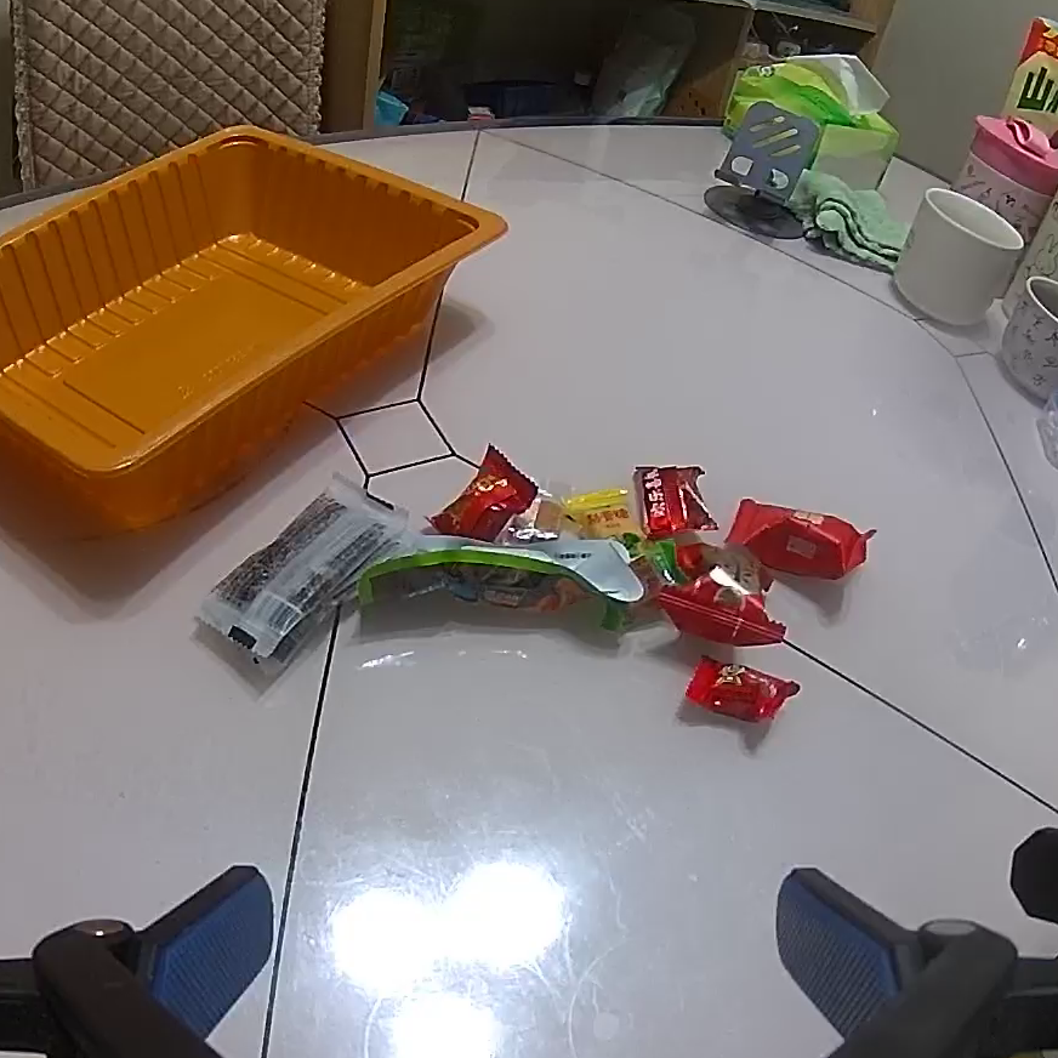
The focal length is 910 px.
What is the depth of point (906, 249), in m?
0.602
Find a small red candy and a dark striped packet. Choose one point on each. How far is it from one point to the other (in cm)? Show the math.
Small red candy: pixel (740, 688), depth ≈ 35.5 cm
Dark striped packet: pixel (301, 579), depth ≈ 34.5 cm
Difference in the image plane ≈ 17.8 cm
Depth difference = 35.5 - 34.5 = 1.0 cm
Distance = √(difference in the image plane² + depth difference²) = √(17.8² + 1.0²) = 17.8 cm
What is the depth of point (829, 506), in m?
0.460
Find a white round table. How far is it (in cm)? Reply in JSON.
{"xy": [4, 743], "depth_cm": 30.9}
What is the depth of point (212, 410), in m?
0.333
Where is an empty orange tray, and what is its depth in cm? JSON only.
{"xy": [16, 294], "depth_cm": 40.9}
